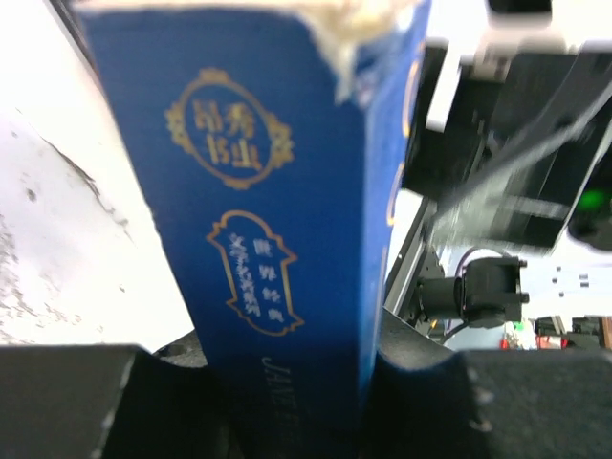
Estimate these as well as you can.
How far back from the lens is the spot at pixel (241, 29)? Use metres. In this image, the depth of the spot at pixel (241, 29) is roughly 0.039 m.
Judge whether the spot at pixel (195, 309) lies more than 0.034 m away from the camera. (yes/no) yes
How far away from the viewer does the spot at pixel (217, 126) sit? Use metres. The depth of the spot at pixel (217, 126) is 0.045 m.
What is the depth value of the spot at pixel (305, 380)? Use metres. The spot at pixel (305, 380) is at a depth of 0.071 m.
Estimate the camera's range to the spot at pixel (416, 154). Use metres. Seen from the camera, the spot at pixel (416, 154) lies at a depth of 0.259 m.
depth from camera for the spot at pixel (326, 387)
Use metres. The depth of the spot at pixel (326, 387) is 0.072 m.
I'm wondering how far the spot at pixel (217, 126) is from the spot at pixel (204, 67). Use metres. The direct distance between the spot at pixel (204, 67) and the spot at pixel (217, 126) works out to 0.007 m.
